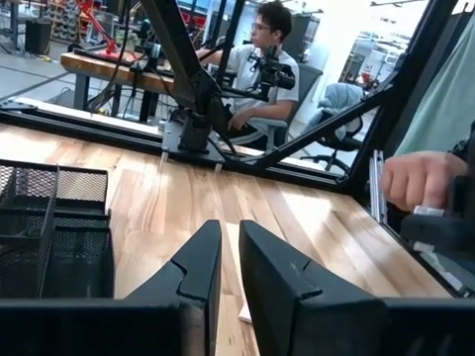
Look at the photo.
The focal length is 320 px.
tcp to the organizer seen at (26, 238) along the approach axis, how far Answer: About 0.085 m.
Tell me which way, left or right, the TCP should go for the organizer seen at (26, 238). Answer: Left.
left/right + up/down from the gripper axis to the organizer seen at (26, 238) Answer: 0.127 m left / 0.051 m down.
